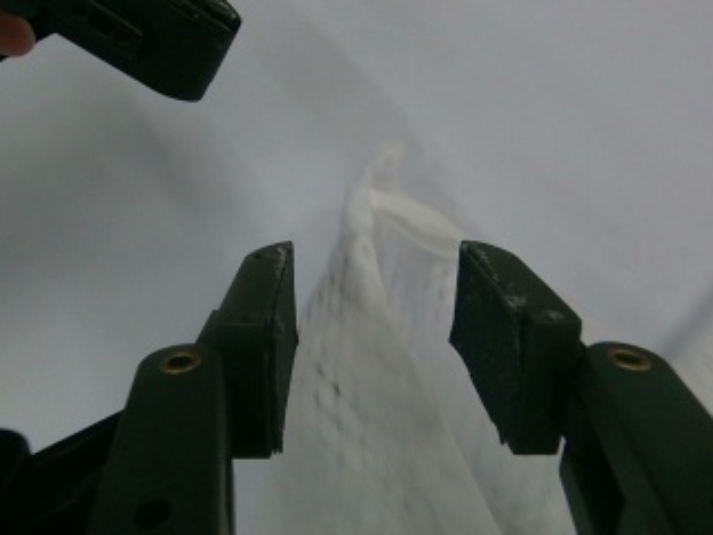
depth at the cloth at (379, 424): 15.9 centimeters
